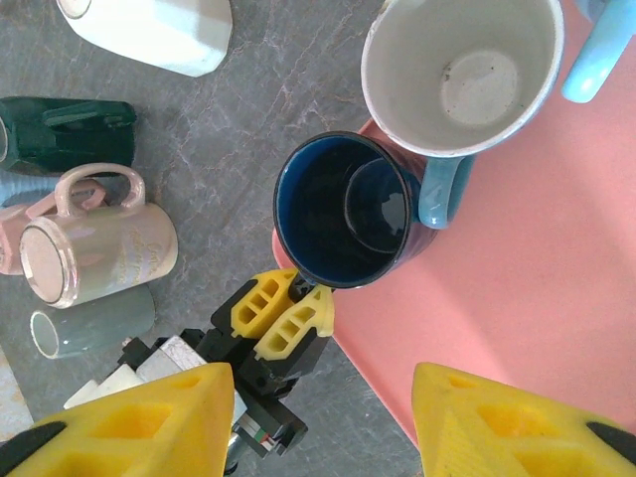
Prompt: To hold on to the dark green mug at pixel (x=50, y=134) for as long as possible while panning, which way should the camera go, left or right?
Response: left

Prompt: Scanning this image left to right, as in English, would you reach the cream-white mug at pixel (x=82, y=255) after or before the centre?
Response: before

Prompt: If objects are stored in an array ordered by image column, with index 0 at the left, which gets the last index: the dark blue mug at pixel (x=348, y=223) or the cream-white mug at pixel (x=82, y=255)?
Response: the dark blue mug

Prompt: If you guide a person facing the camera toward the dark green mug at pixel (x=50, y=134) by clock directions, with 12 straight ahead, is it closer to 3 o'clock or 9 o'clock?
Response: 3 o'clock

